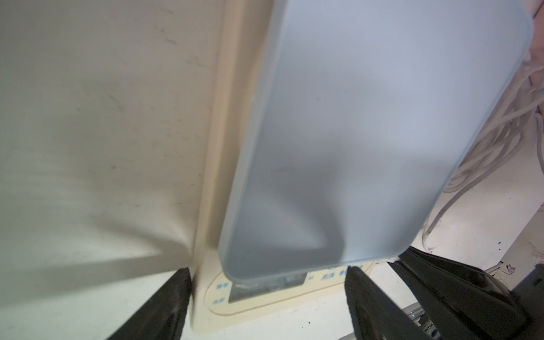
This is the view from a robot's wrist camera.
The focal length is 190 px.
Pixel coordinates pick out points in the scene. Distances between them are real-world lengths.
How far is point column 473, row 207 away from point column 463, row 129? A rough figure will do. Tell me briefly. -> Best guess: 26 cm.
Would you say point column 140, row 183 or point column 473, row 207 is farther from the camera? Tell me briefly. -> Point column 473, row 207 is further.
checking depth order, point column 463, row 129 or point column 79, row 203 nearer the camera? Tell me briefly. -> point column 79, row 203
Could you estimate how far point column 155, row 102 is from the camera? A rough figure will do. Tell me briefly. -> 7 cm.
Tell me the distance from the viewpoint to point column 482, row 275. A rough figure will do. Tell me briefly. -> 15 cm, roughly.
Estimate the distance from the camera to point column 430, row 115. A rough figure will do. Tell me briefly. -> That's 8 cm.
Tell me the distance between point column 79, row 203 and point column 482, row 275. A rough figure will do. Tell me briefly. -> 25 cm or so.
